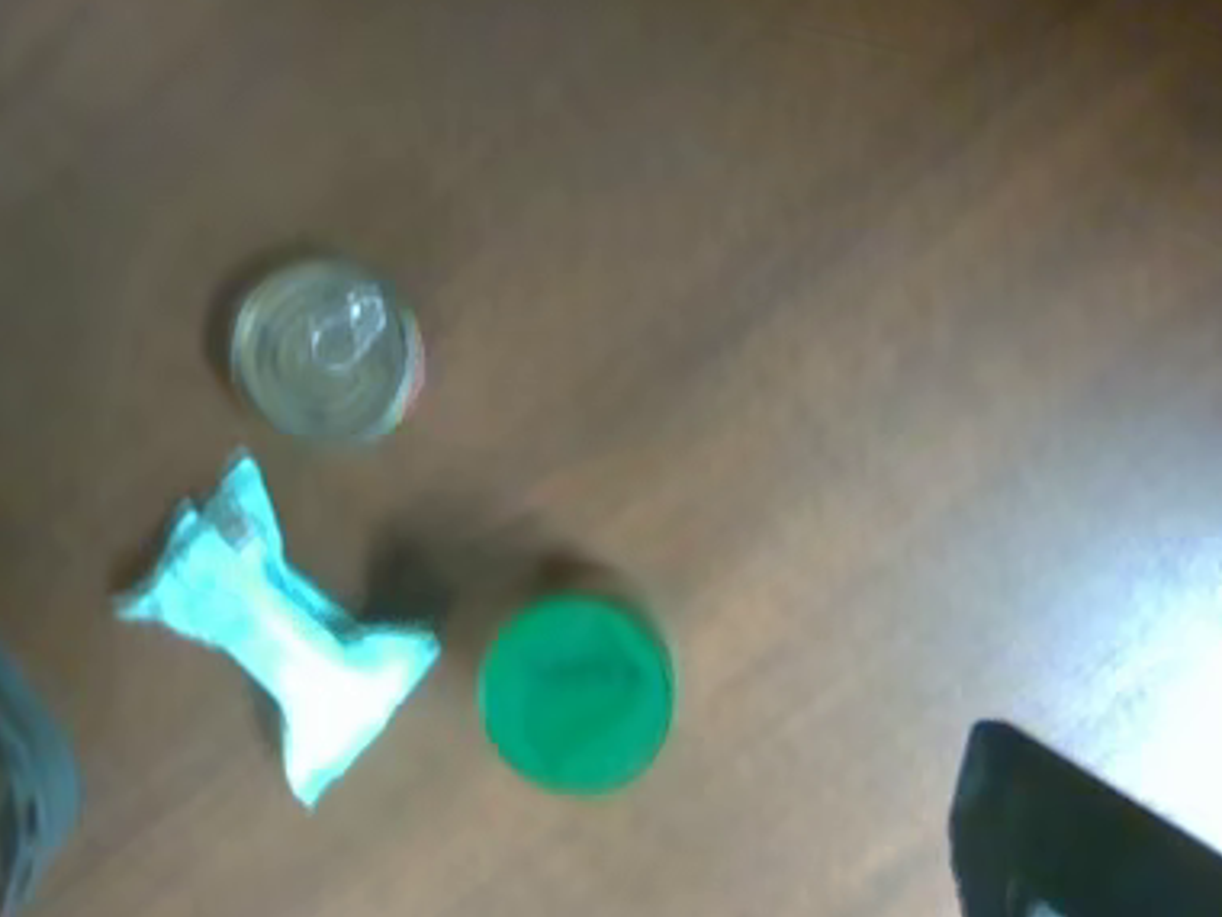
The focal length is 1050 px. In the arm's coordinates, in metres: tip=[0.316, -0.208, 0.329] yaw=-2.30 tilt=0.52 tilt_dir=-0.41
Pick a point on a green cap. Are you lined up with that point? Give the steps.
Green cap: at (574, 680)
Going straight down, the gripper lands at: (638, 529)
Offset right in the image ~ -0.017 m
Offset up in the image ~ -0.045 m
Image right, in the arm's axes = (cos(yaw), sin(yaw)) = (cos(-2.30), sin(-2.30)) = (-0.666, -0.746)
Image up, in the arm's axes = (-sin(yaw), cos(yaw)) = (0.746, -0.666)
Move = offset right * image right + offset up * image up = -0.017 * (-0.666, -0.746) + (-0.045) * (0.746, -0.666) = (-0.022, 0.043) m
New position = tip + move = (0.316, -0.208) + (-0.022, 0.043) = (0.294, -0.165) m
Length of the move = sqrt((-0.022)**2 + 0.043**2) = 0.048 m
Lined up (within 0.02 m)? 0.048 >= 0.02, so no
